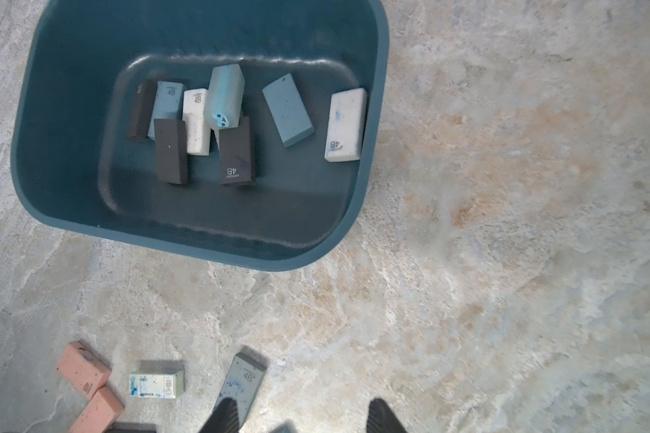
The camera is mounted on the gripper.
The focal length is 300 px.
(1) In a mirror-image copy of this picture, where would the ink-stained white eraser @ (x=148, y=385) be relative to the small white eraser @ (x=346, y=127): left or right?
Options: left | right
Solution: right
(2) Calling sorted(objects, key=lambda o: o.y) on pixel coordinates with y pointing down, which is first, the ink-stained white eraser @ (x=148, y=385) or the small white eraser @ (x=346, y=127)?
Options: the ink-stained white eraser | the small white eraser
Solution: the small white eraser
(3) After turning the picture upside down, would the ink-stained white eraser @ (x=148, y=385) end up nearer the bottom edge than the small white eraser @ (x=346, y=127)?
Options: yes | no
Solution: no
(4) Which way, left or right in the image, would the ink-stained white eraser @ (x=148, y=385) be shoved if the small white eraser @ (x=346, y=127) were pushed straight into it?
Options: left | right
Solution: left
